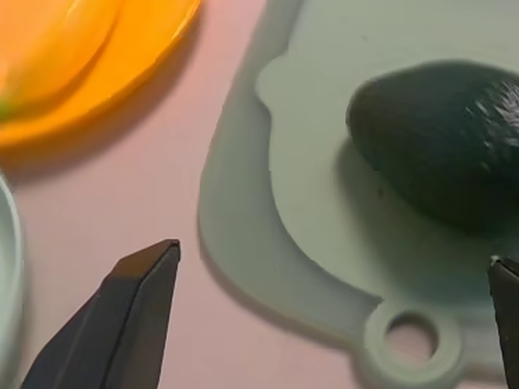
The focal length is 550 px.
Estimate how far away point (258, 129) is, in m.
0.253
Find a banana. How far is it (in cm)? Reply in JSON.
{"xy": [86, 2], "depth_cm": 28.5}
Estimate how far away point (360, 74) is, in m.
0.252
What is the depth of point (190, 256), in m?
0.233
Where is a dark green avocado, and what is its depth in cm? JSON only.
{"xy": [475, 143], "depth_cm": 16.3}
